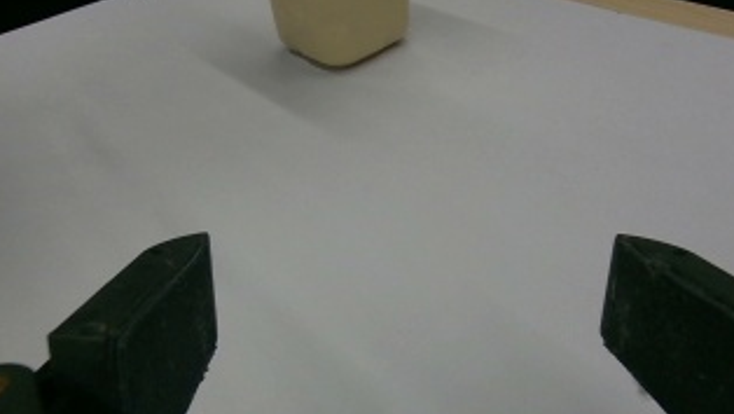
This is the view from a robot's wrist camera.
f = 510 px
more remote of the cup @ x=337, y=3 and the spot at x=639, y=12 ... The spot at x=639, y=12.
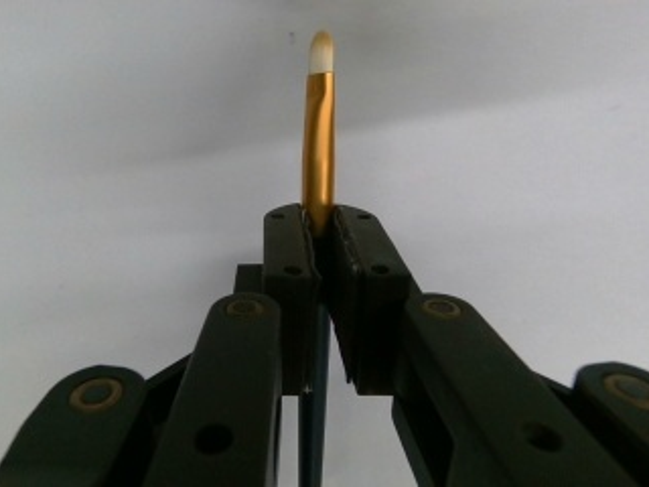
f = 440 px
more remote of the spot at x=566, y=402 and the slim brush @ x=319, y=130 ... The slim brush @ x=319, y=130.
